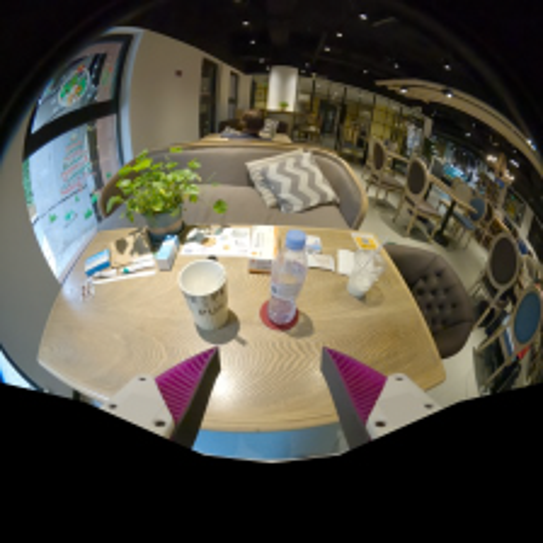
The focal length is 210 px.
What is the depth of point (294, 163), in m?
1.280
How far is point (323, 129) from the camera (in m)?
4.945
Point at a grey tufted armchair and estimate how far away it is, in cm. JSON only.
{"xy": [444, 306], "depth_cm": 70.8}
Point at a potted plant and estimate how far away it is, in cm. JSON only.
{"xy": [156, 190], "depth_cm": 50.3}
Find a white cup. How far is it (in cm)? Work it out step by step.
Pixel: (202, 284)
Endpoints: (199, 260), (207, 328)
Size in the image = √((207 - 199)² + (328 - 260)²) = 68 px
Actual size ≈ 13.7 cm
Distance from the camera = focal length × actual size / size in the image = 210 × 13.7 / 68 = 42.3 cm
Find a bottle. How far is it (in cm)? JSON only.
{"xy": [289, 270], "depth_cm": 33.6}
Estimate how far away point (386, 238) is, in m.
2.155
